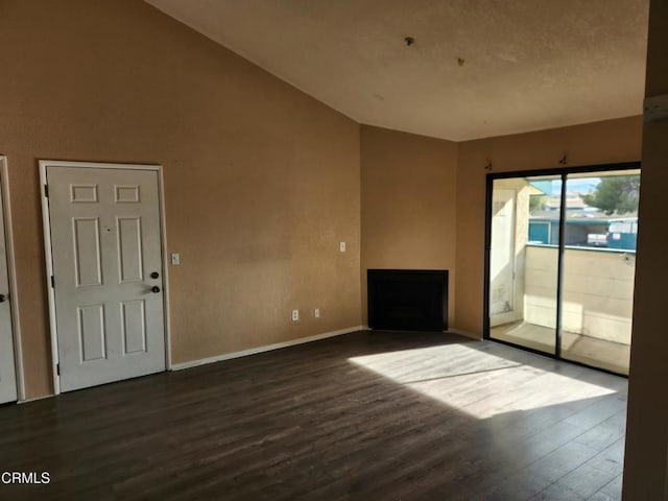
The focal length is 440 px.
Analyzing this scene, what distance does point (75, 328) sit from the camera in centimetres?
399

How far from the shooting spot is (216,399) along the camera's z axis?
3.84 m

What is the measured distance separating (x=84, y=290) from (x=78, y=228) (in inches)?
22.5

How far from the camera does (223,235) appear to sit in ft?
15.5

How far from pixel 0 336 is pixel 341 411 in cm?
290

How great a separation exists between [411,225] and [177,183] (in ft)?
9.71

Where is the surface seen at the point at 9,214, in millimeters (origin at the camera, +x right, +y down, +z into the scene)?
(-2686, -298, 3643)

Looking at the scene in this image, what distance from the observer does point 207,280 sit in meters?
4.66

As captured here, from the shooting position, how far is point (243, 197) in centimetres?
483

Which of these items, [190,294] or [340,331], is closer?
[190,294]

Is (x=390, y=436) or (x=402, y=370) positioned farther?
(x=402, y=370)

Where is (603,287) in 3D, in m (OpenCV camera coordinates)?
(2.76, 0.38, 4.49)

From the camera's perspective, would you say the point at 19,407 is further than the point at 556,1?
Yes

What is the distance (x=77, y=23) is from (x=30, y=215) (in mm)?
1718

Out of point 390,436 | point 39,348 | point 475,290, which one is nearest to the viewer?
point 390,436

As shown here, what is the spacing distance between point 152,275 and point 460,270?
3.73 m

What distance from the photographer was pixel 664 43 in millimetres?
1737

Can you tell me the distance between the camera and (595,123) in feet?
14.2

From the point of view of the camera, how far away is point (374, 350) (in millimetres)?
5137

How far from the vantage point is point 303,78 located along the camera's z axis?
193 inches

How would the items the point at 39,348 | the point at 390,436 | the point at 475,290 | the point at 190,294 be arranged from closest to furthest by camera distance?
the point at 390,436
the point at 39,348
the point at 190,294
the point at 475,290

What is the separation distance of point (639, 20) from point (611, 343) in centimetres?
309

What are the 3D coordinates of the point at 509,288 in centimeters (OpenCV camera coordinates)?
(216, 47, 539)
